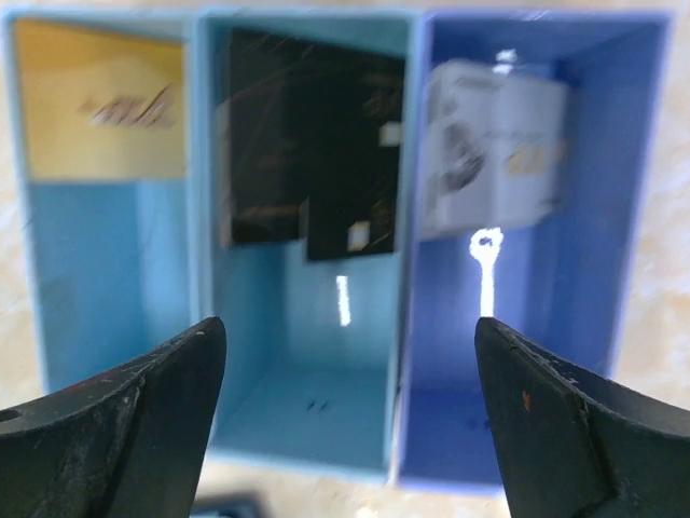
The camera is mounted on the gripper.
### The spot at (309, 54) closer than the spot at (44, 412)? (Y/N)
N

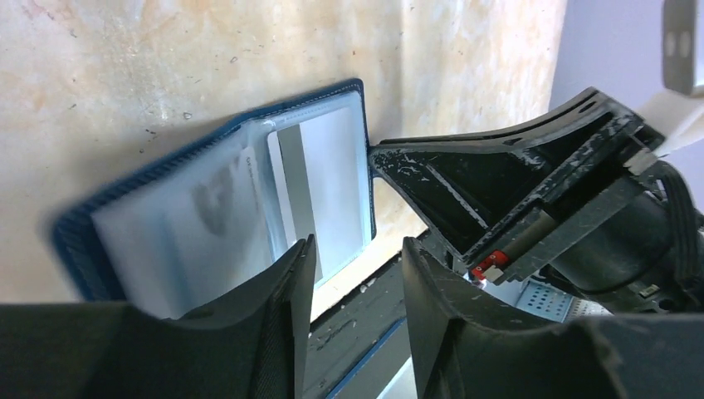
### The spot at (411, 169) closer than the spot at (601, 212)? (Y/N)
N

